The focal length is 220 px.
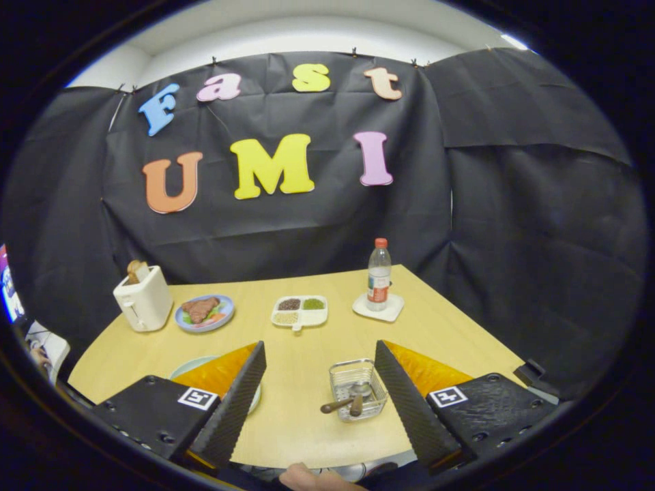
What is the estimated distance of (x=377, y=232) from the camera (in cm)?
107.3

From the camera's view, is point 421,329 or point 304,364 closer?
point 304,364

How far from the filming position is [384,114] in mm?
887

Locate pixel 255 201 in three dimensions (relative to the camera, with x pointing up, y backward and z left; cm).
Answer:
(22.7, -93.1, 32.1)

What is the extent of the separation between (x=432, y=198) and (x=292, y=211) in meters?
0.69

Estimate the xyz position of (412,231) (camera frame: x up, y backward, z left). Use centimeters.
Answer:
(8.4, -106.2, -43.2)

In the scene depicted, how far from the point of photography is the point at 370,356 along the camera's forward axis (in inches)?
16.51

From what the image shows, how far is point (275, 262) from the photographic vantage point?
1.01 m

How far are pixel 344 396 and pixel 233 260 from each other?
0.84 m

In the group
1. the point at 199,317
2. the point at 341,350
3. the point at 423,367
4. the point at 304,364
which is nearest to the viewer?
the point at 423,367

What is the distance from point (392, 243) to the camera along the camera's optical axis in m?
1.09

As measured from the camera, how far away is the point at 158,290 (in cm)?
52.1

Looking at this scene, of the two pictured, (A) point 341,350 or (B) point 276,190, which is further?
(B) point 276,190

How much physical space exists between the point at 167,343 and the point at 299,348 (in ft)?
1.26

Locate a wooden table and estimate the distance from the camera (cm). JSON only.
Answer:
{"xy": [299, 402], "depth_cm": 29.5}

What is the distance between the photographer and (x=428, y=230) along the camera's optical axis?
1050mm

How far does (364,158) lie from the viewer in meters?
0.95

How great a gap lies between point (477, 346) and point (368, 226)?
31.33 inches
